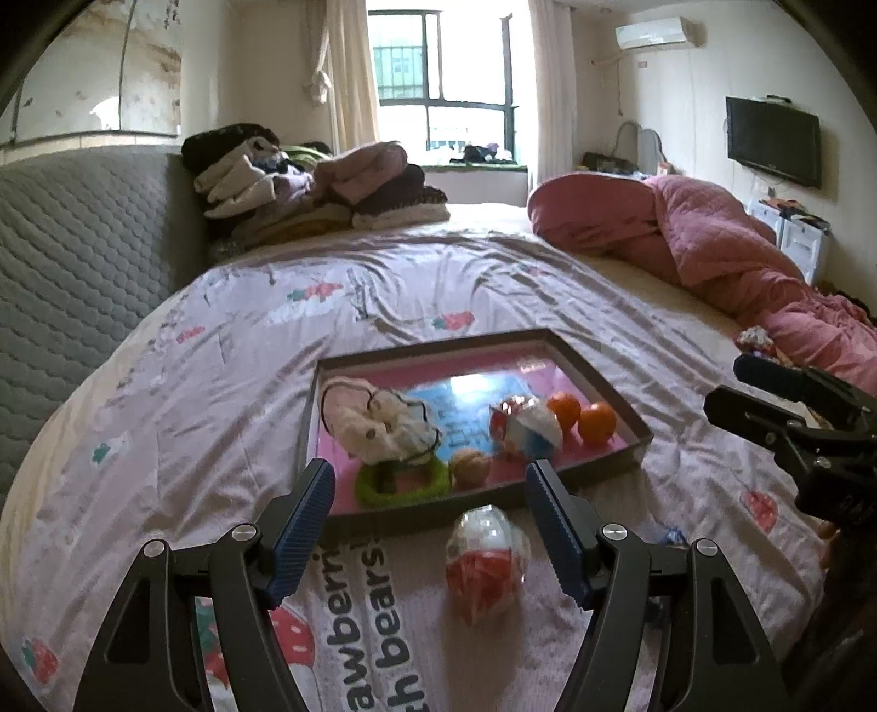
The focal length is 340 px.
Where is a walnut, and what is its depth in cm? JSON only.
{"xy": [471, 466], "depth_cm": 24.8}
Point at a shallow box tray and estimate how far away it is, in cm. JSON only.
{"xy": [567, 375], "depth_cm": 38.1}
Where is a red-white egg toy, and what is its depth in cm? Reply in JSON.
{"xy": [523, 424], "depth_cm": 25.7}
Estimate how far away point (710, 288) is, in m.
0.56
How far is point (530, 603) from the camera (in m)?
0.18
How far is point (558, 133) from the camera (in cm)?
227.6
